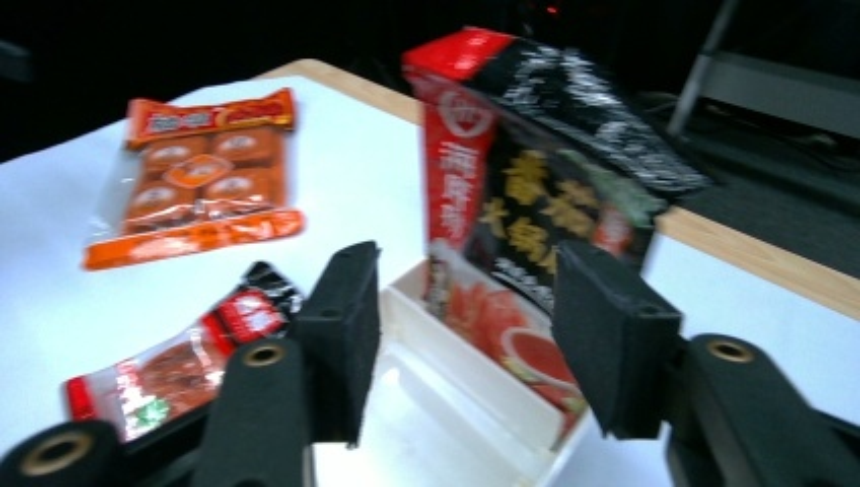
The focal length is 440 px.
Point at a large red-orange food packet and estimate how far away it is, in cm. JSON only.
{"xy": [195, 199], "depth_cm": 39.8}
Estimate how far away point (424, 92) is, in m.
0.219
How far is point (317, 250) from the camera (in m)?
0.382
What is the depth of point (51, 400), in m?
0.286
